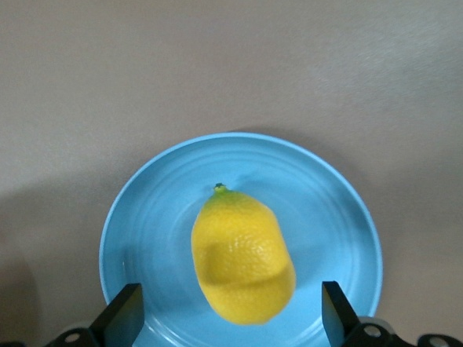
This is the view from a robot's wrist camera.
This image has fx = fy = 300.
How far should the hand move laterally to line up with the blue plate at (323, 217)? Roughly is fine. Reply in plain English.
Approximately 60 mm right.

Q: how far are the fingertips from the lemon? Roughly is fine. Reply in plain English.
Roughly 11 mm.

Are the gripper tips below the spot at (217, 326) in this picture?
No.

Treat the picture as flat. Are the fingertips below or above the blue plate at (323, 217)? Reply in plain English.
The fingertips appear below the blue plate at (323, 217) in the picture.

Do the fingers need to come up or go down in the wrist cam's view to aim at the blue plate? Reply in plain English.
I'd say up.

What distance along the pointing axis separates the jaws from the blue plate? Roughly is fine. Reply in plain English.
The blue plate is 50 mm ahead.

